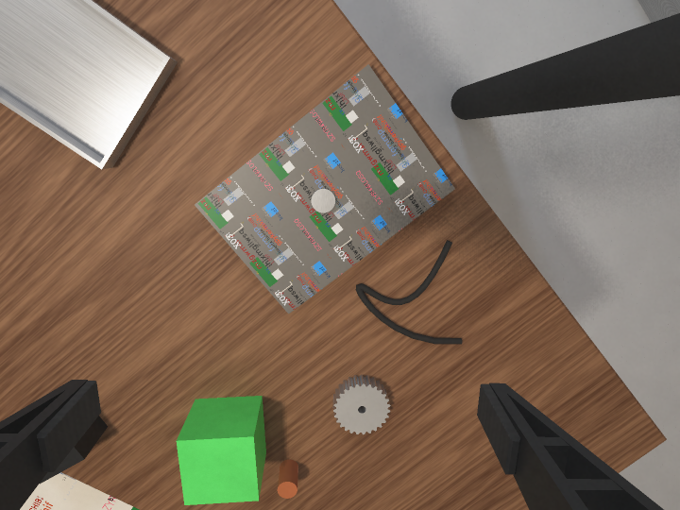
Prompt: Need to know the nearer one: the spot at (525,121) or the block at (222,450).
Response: The block at (222,450) is the nearer one.

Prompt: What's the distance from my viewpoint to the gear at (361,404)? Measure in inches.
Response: Roughly 17.0 in from the viewpoint.

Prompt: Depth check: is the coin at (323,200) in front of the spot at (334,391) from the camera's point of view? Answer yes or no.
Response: yes

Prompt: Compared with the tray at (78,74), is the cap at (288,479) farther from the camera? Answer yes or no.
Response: yes

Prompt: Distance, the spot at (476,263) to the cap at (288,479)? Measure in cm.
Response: Around 26.6 cm, point to point.

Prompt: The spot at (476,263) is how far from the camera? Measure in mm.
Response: Estimated at 423 mm.

